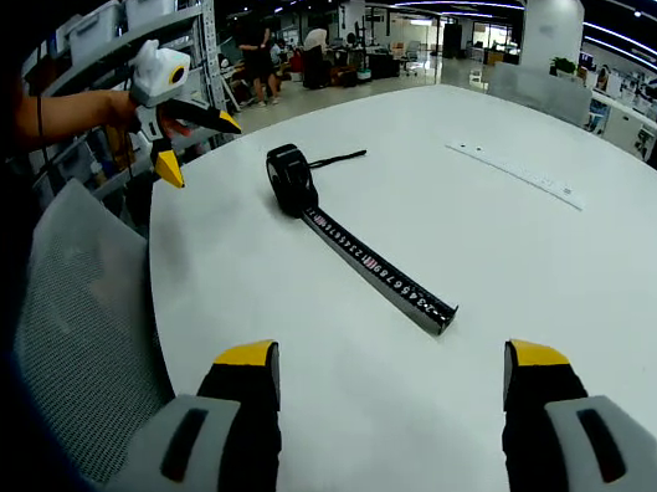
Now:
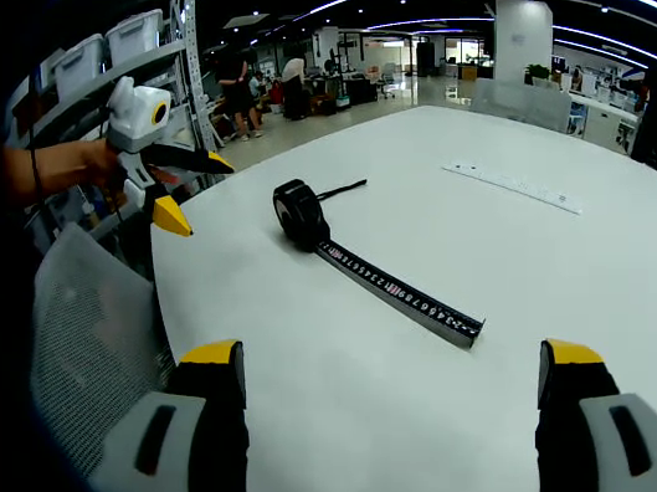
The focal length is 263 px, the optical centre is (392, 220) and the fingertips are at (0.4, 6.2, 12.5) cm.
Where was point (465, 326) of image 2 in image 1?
[436, 311]
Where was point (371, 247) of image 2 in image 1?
[359, 218]
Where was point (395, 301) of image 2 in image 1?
[370, 275]
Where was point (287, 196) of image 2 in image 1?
[278, 160]
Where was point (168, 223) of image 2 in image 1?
[165, 173]
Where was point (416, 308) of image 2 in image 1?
[389, 285]
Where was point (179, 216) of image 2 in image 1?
[175, 170]
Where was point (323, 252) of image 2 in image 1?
[308, 219]
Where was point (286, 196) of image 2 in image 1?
[277, 160]
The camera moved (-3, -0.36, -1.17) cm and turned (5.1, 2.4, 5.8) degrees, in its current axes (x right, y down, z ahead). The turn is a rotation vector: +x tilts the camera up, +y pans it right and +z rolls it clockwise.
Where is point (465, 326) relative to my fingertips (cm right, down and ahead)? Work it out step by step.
Match in image 1: (436, 311)
Lens distortion: too large to triangulate
Estimated depth ~ 23.1 cm
Right of the camera ~ 7.0 cm
Down from the camera ~ 10.2 cm
Offset = (right, down, depth) - fingertips = (7.0, 10.2, 23.1) - (0.4, 6.2, 12.5) = (6.6, 4.0, 10.6) cm
Between the fingers? no
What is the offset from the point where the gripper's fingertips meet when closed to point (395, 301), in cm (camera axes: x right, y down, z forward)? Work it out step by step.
Match in image 1: (370, 275)
Lens distortion: small
Without the rotation = (370, 275) rotated by (-5.1, -2.4, -5.8) degrees = (365, 303)
Disparity in x = 365 - 395 = -30 px
Pixels from centre = 365 - 392 = -27 px
Depth = (focal length * move right - pixels from centre * move ahead) / disparity = (263 * (-3) - (-27) * (-1.17)) / (-30) = (-789 - 31.59) / (-30) = -820.59 / (-30) = 27.4 cm
Right of the camera ~ 0.3 cm
Down from the camera ~ 8.8 cm
Offset = (right, down, depth) - fingertips = (0.3, 8.8, 27.4) - (0.4, 6.2, 12.5) = (-0.1, 2.6, 14.9) cm
Between the fingers? no
